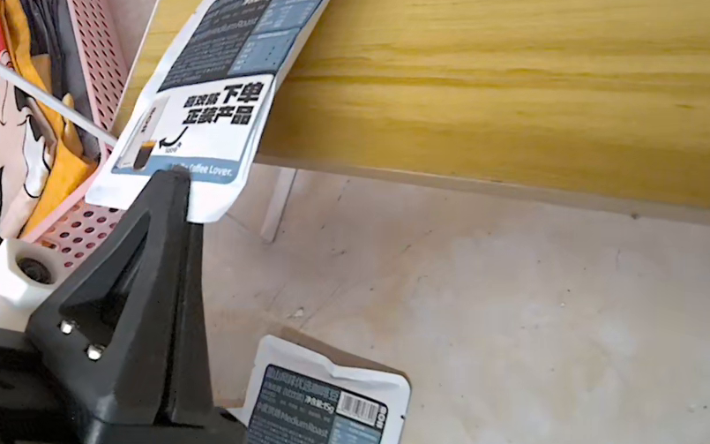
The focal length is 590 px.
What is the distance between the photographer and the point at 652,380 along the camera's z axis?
0.321m

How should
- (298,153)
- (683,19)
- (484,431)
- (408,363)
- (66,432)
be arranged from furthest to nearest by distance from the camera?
(408,363) > (484,431) > (298,153) > (683,19) > (66,432)

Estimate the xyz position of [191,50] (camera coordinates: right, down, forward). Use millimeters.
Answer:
(-73, -72, 259)

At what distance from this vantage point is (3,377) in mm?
178

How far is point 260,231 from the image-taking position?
0.439 meters

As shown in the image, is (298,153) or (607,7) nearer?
(607,7)

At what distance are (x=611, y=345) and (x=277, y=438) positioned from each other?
0.178m

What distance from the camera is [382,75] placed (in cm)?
23.4

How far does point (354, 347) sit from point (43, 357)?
8.54 inches

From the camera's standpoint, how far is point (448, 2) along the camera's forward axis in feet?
0.764

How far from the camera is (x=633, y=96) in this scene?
0.197 metres

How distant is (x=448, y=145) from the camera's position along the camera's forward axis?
8.42 inches

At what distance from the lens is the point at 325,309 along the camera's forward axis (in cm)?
39.6

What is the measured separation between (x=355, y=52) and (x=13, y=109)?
383 millimetres

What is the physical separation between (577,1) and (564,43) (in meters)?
0.014

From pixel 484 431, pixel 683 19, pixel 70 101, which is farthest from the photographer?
pixel 70 101

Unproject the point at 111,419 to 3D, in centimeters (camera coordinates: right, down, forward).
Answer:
(-7.5, 5.8, 17.3)

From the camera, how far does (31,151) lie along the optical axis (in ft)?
1.457

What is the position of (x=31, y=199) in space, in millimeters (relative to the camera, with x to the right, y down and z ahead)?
(-266, -18, 444)

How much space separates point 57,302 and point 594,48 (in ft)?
0.637

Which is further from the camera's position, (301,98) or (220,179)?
(301,98)

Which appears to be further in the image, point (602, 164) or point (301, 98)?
point (301, 98)

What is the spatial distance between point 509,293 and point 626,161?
0.174 m
